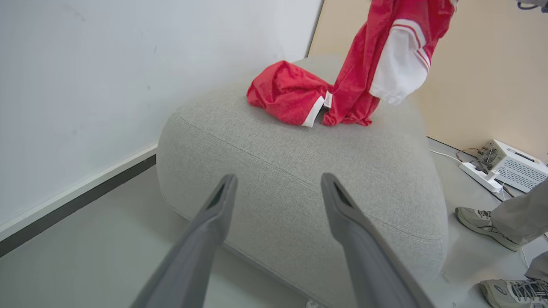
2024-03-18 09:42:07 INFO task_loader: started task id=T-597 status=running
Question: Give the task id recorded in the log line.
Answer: The task id is T-597.

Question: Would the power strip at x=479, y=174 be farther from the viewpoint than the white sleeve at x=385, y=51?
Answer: Yes.

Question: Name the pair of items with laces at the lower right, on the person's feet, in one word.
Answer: Shoes

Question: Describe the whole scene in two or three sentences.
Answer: A red and white garment is draped over a rounded grey upholstered seat, with part of it raised above the seat. Two dark gripper fingers reach in from the bottom of the view. On the right, a person's shoes and trouser legs are visible near a white box and some cables on the floor.

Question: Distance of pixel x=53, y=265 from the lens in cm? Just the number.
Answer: 41.4

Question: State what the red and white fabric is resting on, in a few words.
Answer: A rounded grey upholstered seat

